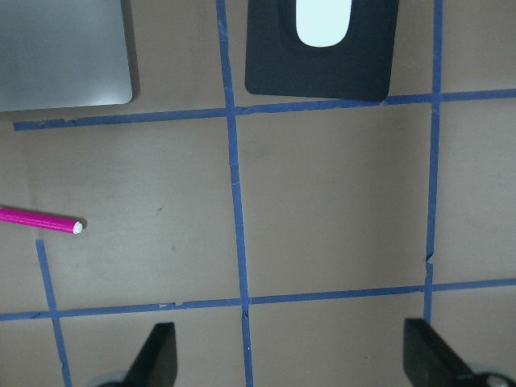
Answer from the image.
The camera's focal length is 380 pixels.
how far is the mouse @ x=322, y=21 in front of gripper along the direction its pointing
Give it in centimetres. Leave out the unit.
26.5

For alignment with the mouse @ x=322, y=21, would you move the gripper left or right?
right

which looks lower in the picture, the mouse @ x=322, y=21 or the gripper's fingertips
the gripper's fingertips

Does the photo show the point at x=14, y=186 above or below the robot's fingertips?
above

